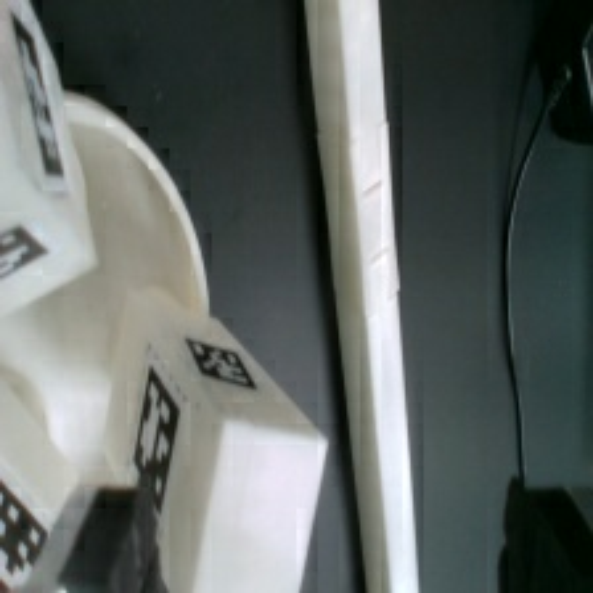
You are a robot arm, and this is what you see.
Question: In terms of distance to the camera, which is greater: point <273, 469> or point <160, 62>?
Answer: point <160, 62>

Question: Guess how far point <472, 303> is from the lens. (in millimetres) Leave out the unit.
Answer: 296

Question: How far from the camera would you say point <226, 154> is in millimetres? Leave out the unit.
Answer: 192

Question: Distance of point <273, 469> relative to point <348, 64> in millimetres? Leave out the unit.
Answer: 108

